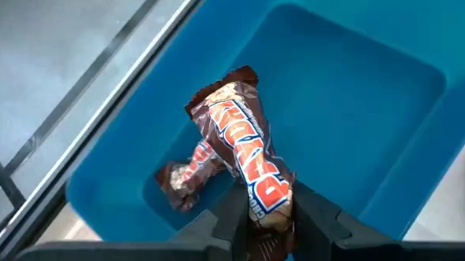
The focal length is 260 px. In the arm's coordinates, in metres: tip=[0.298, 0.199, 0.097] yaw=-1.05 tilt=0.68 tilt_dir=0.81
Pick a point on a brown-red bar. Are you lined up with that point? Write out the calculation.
Brown-red bar: pixel (249, 160)
Going straight down, the gripper lands at: (266, 188)
Gap right in the image: about -0.003 m
Gap up in the image: about 0.007 m
Image right, in the arm's axes = (cos(yaw), sin(yaw)) = (cos(-1.05), sin(-1.05)) = (0.498, -0.867)
Image up, in the arm's axes = (-sin(yaw), cos(yaw)) = (0.867, 0.498)
Move = gap right * image right + gap up * image up = -0.003 * (0.498, -0.867) + 0.007 * (0.867, 0.498) = (0.005, 0.006) m
Goal = tip + move = (0.298, 0.199) + (0.005, 0.006) = (0.303, 0.205) m
Length of the move = sqrt(0.005^2 + 0.006^2) = 0.008 m
Lined up (within 0.02 m)? 0.008 < 0.02, so yes
